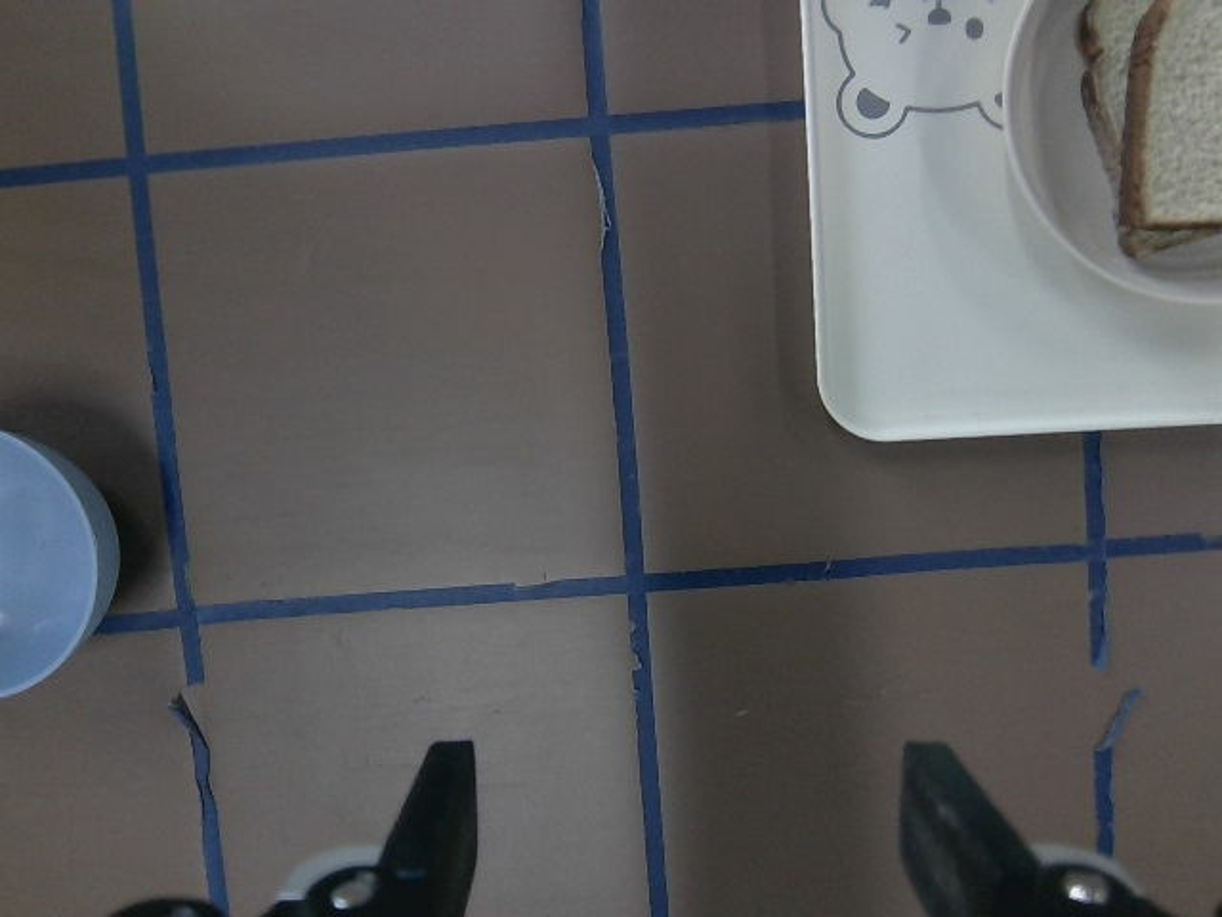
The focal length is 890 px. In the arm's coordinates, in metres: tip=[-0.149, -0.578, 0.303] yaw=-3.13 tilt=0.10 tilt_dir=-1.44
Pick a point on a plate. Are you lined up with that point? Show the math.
Plate: pixel (1051, 144)
Where the gripper would land: (652, 560)
Offset right in the picture ≈ 0.208 m
Offset up in the picture ≈ 0.210 m
Picture right, in the arm's axes = (cos(yaw), sin(yaw)) = (cos(-3.13), sin(-3.13)) = (-1.000, -0.012)
Picture up, in the arm's axes = (-sin(yaw), cos(yaw)) = (0.012, -1.000)
Move = offset right · picture right + offset up · picture up = 0.208 · (-1.000, -0.012) + 0.210 · (0.012, -1.000) = (-0.205, -0.212) m
New position = tip + move = (-0.149, -0.578) + (-0.205, -0.212) = (-0.354, -0.790) m
Length of the move = √((-0.205)² + (-0.212)²) = 0.295 m
Lined up (within 0.02 m)? 0.295 ≥ 0.02, so no
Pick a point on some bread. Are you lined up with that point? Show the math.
Bread: pixel (1173, 128)
Where the gripper would land: (652, 560)
Offset right in the picture ≈ 0.251 m
Offset up in the picture ≈ 0.205 m
Picture right, in the arm's axes = (cos(yaw), sin(yaw)) = (cos(-3.13), sin(-3.13)) = (-1.000, -0.012)
Picture up, in the arm's axes = (-sin(yaw), cos(yaw)) = (0.012, -1.000)
Move = offset right · picture right + offset up · picture up = 0.251 · (-1.000, -0.012) + 0.205 · (0.012, -1.000) = (-0.249, -0.208) m
New position = tip + move = (-0.149, -0.578) + (-0.249, -0.208) = (-0.398, -0.786) m
Length of the move = √((-0.249)² + (-0.208)²) = 0.324 m
Lined up (within 0.02 m)? 0.324 ≥ 0.02, so no
